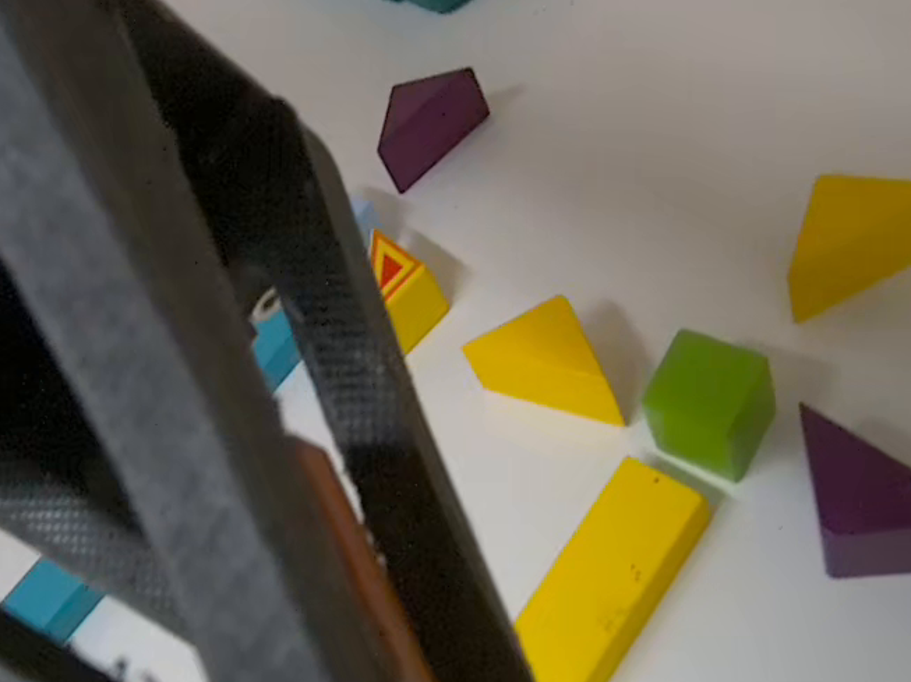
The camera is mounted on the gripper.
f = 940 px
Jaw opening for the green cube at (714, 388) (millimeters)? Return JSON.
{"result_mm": 38}

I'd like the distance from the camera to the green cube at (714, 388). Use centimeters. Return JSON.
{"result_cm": 29.7}

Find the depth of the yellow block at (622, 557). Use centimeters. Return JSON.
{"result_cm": 29.7}

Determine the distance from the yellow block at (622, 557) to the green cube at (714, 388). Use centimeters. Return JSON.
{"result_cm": 5.8}

